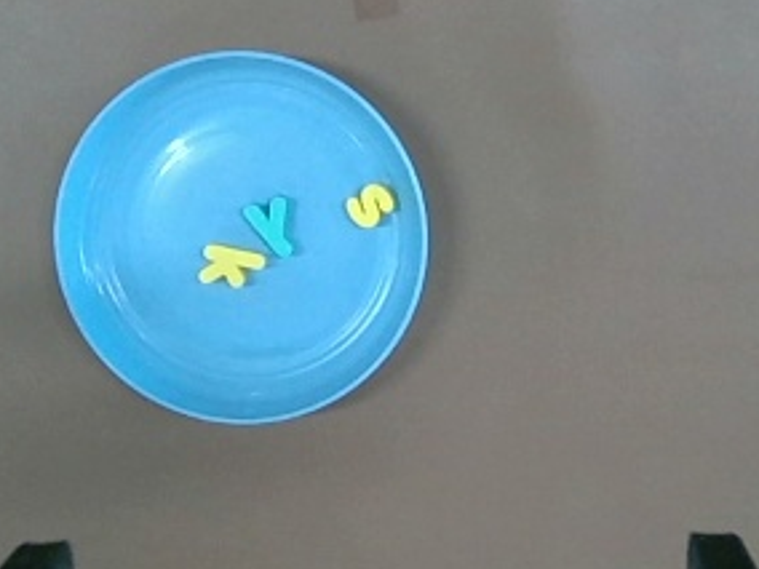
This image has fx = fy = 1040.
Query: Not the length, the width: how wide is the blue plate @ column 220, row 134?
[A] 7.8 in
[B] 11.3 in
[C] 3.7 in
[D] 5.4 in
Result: A
